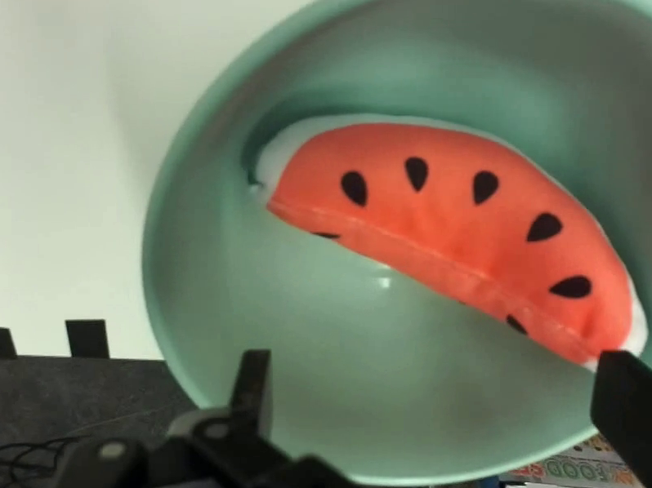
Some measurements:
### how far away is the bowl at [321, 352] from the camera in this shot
22.6 centimetres, roughly.

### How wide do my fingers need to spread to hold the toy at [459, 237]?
5.2 centimetres wide.

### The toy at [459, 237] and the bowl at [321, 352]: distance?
Straight line: 6.9 centimetres.

